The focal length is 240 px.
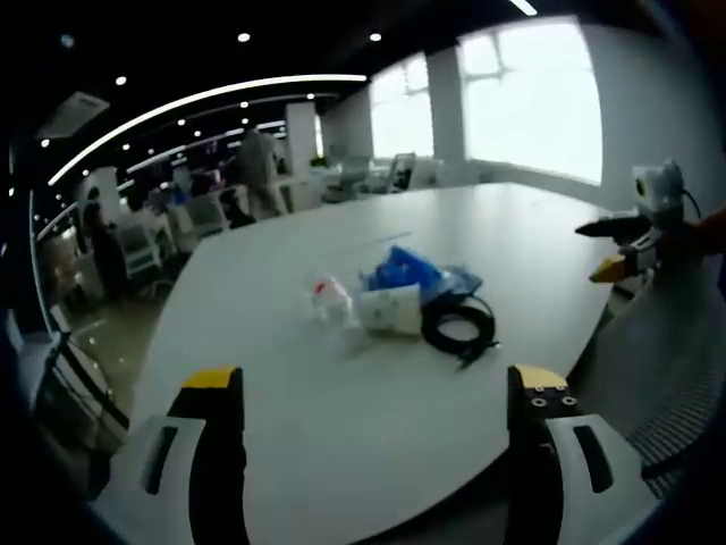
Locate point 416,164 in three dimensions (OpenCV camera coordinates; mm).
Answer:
(493, -1158, 2463)

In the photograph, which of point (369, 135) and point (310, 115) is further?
point (310, 115)

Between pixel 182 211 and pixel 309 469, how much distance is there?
370.3 cm

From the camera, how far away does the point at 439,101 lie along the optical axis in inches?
104.34

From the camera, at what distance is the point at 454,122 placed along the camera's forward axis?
8.578 feet

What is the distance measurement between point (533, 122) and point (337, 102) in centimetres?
498.8

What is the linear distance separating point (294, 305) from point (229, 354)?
15.5cm

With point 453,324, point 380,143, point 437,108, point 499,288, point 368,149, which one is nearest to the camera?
point 453,324

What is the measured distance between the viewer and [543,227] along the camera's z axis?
716mm

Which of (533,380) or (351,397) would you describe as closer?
(533,380)

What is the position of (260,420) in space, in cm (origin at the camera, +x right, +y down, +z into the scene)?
(-12.9, 17.4, 21.5)

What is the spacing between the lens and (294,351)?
1.053 feet

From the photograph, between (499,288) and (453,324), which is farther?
(499,288)

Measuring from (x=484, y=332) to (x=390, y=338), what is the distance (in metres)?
0.135

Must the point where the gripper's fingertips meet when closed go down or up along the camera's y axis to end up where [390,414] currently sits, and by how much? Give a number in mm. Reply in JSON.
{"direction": "down", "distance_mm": 106}

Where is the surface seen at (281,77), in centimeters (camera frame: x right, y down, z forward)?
(-154.8, -326.6, 294.2)

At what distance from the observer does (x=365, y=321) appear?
33.3cm

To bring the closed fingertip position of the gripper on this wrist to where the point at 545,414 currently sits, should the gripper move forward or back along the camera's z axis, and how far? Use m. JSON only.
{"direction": "back", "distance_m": 0.072}

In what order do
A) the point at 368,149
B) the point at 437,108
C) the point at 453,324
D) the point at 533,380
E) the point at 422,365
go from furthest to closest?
the point at 368,149 > the point at 437,108 > the point at 453,324 > the point at 422,365 > the point at 533,380

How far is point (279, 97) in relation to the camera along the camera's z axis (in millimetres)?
3917

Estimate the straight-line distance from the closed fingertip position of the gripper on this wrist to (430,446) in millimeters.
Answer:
149

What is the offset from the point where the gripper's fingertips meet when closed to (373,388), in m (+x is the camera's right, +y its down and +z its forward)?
(0.004, 0.090, 0.135)

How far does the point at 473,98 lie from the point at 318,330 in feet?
10.332

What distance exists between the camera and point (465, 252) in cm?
57.2

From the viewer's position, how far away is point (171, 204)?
96.97 inches

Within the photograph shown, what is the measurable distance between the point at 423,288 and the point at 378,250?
0.272 m

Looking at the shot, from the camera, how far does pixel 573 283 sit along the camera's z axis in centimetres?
38.9
